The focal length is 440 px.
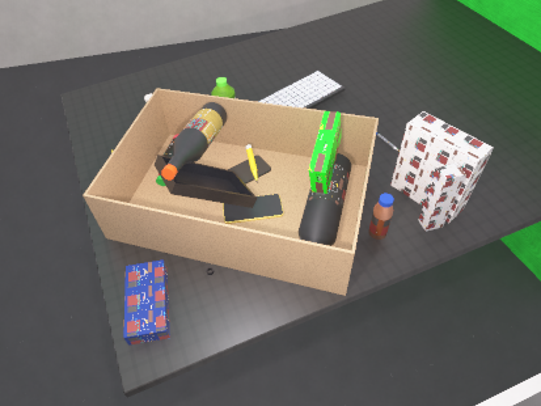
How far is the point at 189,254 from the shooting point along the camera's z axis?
1.045 meters

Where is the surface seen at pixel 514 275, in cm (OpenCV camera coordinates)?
(100.4, 29.9, 192.5)

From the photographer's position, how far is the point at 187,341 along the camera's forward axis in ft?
3.060

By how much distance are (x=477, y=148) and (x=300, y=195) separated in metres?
0.421

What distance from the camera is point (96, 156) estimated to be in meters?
1.288

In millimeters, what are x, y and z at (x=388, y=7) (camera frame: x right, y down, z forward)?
(461, -769, 1758)

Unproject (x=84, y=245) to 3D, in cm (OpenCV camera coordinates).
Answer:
(-88.8, 20.3, 206.8)

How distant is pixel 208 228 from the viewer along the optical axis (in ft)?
3.053

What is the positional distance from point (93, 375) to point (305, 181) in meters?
1.171

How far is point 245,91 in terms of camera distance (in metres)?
1.459

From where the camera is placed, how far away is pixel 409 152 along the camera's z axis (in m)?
1.067

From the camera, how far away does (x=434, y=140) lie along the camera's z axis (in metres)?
0.991

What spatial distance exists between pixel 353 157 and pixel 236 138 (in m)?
0.331

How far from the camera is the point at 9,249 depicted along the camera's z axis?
6.771 ft

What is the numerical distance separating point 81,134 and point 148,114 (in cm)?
31.5

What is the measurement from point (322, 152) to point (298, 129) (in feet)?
0.659

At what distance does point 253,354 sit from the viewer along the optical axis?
1735 millimetres

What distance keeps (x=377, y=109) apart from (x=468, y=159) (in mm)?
474
